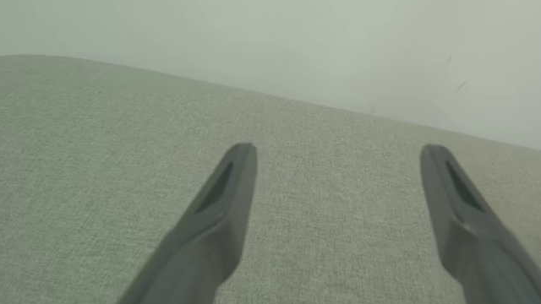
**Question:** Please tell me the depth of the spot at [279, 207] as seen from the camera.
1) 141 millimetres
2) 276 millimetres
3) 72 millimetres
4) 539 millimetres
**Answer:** 2

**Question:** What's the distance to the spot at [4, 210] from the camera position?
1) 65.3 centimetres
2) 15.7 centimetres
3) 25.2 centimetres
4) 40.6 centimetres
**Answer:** 3

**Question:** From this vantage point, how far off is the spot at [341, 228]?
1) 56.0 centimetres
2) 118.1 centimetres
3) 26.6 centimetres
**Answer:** 3

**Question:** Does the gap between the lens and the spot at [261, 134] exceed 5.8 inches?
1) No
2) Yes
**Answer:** 2

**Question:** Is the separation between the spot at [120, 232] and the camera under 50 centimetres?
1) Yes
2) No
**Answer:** 1

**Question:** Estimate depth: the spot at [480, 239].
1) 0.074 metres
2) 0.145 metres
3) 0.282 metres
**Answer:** 1

